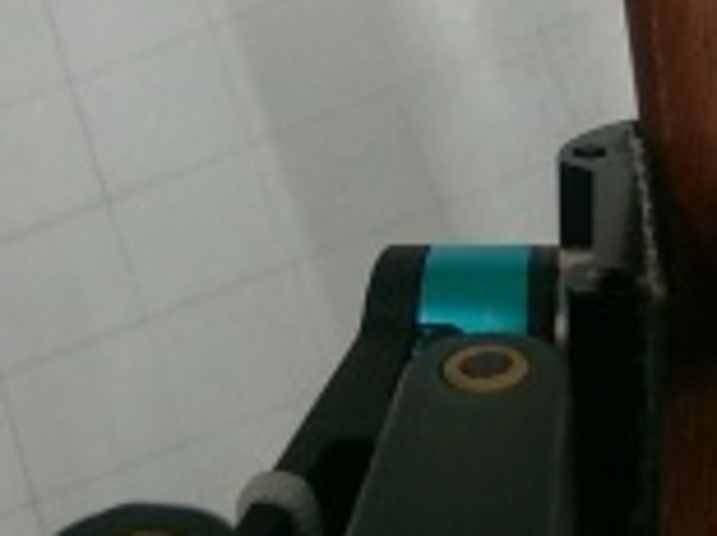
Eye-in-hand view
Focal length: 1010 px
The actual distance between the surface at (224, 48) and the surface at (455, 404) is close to 11.1 centimetres.
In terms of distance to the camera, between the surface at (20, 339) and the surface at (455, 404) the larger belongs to the surface at (20, 339).
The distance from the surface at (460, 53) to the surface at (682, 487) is 8.8 centimetres.
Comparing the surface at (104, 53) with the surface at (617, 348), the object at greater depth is the surface at (104, 53).
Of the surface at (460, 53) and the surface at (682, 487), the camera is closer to the surface at (682, 487).
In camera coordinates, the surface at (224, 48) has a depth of 16.4 centimetres.
